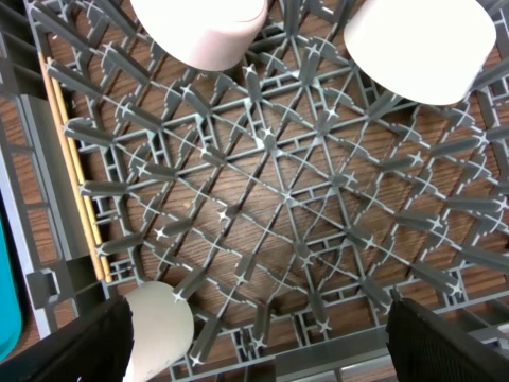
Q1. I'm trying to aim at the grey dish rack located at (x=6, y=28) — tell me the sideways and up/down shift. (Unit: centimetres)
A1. left: 24.7 and up: 7.6

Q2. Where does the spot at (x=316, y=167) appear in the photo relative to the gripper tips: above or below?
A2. above

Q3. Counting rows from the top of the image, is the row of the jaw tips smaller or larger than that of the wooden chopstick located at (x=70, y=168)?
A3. larger

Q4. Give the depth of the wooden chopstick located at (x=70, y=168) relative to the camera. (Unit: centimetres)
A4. 34.6

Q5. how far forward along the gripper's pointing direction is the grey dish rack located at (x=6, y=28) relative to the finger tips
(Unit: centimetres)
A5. 29.1

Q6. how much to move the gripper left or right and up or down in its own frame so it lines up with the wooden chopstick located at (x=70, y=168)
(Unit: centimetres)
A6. left: 19.3 and down: 5.3

